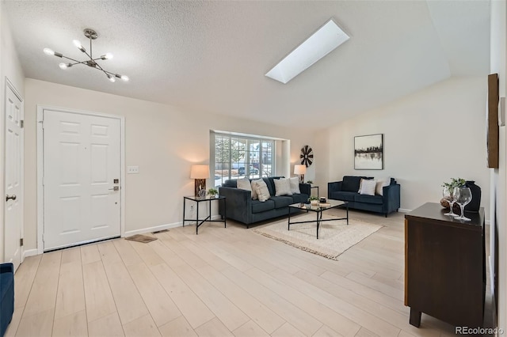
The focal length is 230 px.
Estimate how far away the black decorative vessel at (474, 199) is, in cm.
182.4
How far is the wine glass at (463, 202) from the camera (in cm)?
159.3
